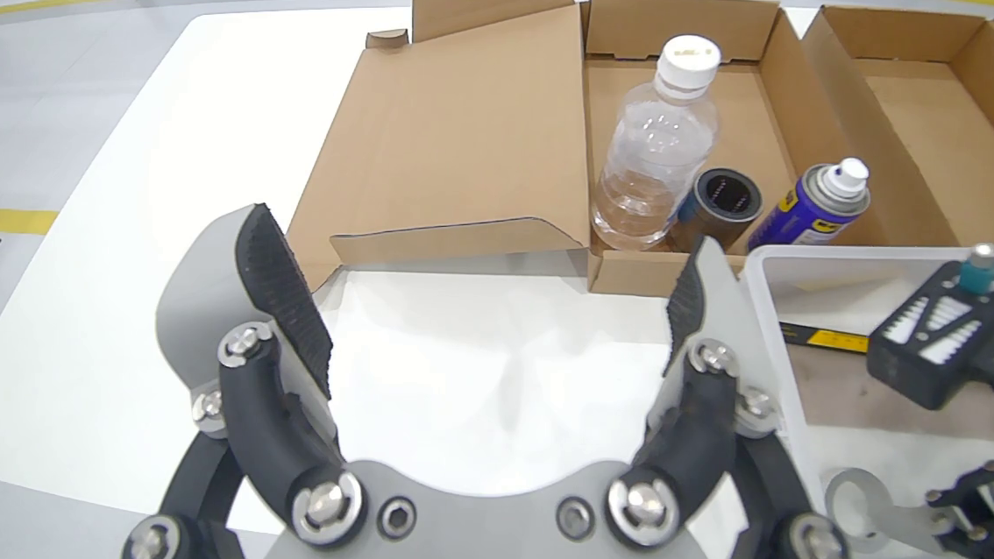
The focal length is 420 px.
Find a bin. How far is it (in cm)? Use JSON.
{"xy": [761, 283], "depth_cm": 24.4}
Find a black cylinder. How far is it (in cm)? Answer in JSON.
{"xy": [724, 198], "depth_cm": 32.3}
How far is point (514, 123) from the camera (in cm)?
38.4
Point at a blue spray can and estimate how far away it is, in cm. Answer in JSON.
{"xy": [816, 201], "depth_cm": 27.6}
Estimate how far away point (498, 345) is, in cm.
32.8
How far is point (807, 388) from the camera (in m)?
0.298
